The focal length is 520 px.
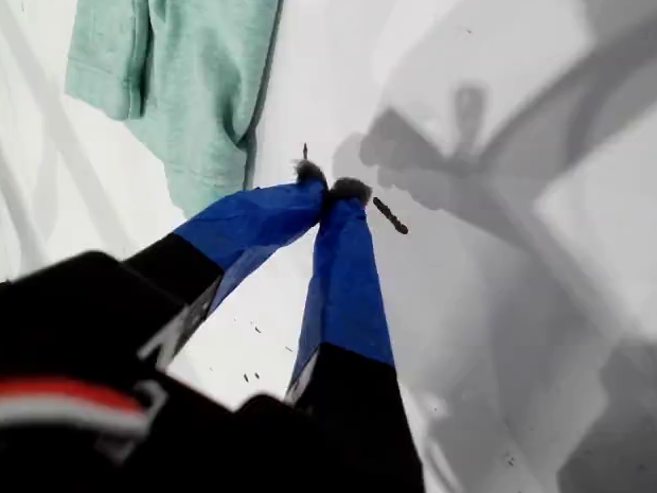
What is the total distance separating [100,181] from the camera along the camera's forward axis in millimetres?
393

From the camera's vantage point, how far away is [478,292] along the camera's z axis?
0.18 meters

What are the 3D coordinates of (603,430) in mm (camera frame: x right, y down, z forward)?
(85, 57, 163)

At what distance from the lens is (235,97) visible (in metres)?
0.23

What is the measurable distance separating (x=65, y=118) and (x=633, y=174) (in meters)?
0.41

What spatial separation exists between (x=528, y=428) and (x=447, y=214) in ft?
0.26

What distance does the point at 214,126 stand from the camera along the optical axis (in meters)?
0.23

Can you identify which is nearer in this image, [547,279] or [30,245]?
[547,279]

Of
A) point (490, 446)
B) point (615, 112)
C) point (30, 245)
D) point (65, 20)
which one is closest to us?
point (615, 112)

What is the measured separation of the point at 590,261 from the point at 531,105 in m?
0.05

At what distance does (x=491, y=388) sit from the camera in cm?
18.7

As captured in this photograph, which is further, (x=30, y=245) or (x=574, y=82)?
(x=30, y=245)

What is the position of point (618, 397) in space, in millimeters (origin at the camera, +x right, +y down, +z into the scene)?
(86, 45, 157)

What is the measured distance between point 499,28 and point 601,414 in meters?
0.12

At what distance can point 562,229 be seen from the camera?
0.15 m

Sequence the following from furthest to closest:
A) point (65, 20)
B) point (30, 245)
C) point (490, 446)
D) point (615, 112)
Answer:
1. point (30, 245)
2. point (65, 20)
3. point (490, 446)
4. point (615, 112)

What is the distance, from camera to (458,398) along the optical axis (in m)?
0.20

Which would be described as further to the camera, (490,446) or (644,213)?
(490,446)

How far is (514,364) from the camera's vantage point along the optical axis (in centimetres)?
17.8

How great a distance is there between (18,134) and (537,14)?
51.6cm

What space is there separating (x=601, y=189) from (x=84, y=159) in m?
0.38

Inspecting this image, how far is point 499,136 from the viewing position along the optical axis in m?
0.16

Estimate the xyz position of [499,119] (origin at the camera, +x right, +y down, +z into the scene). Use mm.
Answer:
(52, -39, 159)
